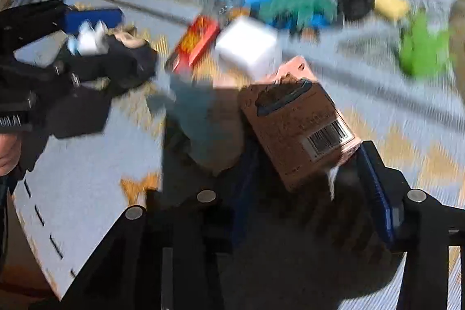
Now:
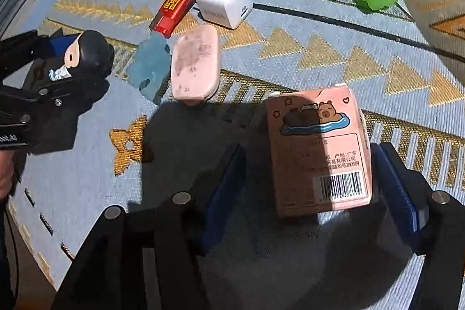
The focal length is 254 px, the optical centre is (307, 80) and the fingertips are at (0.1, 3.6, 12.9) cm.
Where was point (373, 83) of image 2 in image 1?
[406, 172]
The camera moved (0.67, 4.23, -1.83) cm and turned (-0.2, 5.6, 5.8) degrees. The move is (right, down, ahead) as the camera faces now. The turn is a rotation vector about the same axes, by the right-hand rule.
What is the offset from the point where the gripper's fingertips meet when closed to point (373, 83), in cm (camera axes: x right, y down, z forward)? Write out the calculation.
In image 1: (406, 172)
Lens distortion: too large to triangulate
Depth by eye ≈ 14.5 cm
Right of the camera = (x - centre x) * depth / focal length = (373 - 307) * 14.5 / 254 = 3.8 cm
Down from the camera = (y - centre y) * depth / focal length = (83 - 80) * 14.5 / 254 = 0.2 cm
Offset = (right, down, depth) - fingertips = (3.8, 0.2, 14.5) - (0.1, 3.6, 12.9) = (3.7, -3.4, 1.6) cm
If I closed now, would that point be between the fingertips? no
